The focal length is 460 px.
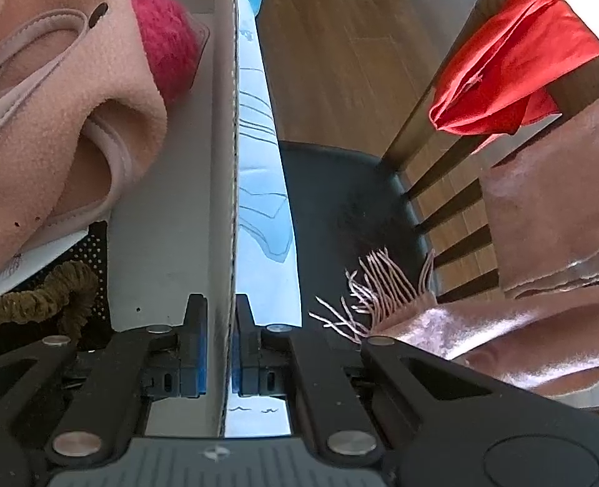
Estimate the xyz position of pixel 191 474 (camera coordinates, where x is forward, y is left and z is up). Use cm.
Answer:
(5.2, 1.3, -2.9)

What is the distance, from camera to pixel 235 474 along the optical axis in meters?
0.05

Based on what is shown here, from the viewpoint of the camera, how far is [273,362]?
0.315 ft

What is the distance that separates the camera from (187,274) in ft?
0.70

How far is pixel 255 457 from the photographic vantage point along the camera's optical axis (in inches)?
2.22

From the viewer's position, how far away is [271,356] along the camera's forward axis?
0.10 m

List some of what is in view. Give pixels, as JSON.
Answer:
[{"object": "red cardboard box", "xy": [228, 128]}, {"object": "red plush toy", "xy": [167, 40]}, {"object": "brown scrunchie", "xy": [20, 303]}]

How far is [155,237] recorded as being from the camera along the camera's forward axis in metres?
0.22

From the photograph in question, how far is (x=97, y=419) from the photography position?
0.06 metres

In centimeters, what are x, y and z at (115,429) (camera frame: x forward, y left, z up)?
(5.8, 2.5, -2.7)

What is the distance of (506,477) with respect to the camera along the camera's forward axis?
0.163 feet
